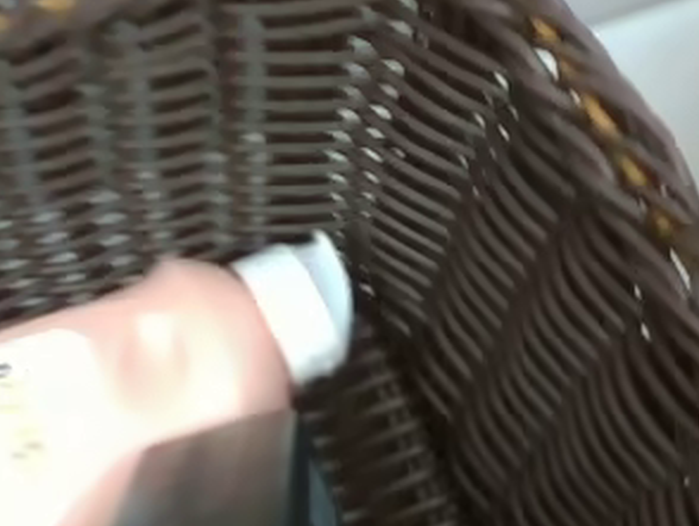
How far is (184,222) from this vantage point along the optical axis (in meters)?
0.30

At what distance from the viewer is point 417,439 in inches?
12.01

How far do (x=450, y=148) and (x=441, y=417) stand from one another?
0.204 ft

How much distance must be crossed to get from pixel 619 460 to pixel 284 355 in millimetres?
73

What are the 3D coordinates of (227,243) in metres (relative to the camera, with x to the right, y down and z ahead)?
(-0.026, -0.004, 0.311)

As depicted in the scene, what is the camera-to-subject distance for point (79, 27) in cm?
25.1

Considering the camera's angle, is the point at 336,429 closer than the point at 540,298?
No

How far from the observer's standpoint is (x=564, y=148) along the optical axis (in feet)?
0.78

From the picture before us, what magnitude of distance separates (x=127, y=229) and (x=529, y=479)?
0.09 meters

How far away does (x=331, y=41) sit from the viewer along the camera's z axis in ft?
0.88

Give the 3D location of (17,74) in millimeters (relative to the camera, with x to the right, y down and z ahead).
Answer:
(-60, -34, 254)

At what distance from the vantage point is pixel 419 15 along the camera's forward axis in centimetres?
26.0

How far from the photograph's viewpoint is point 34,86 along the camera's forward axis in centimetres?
25.9

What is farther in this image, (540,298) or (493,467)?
(493,467)

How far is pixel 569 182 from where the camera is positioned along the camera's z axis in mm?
238

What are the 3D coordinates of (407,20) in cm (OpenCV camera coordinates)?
(1.1, -4.4, 26.2)

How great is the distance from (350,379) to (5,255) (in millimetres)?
78

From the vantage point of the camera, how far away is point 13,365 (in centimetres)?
27.4

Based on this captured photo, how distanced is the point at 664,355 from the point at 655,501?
27mm

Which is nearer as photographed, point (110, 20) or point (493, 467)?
point (110, 20)

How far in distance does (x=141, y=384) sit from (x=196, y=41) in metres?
0.07
